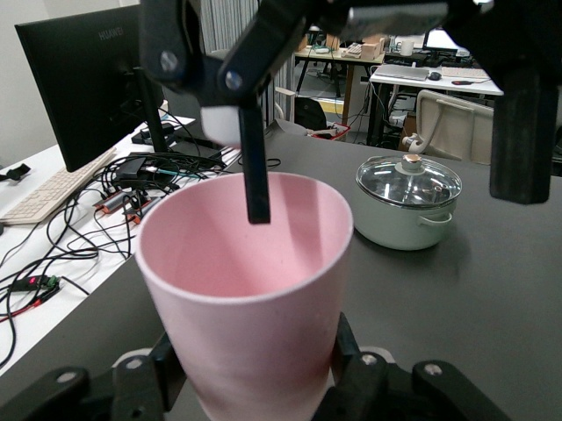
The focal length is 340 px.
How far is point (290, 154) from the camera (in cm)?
121.9
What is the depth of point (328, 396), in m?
0.087
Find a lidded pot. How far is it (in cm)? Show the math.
Location: (407, 202)
Endpoints: (355, 185), (451, 218)
Apparent size = √((451 - 355)² + (218 - 185)²) = 102 px
Physical size ≈ 22.2 cm
Depth = focal length · physical size / apparent size = 340 · 22.2 / 102 = 74.0 cm
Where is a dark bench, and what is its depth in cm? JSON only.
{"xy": [491, 299], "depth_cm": 69.3}
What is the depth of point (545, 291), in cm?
71.1
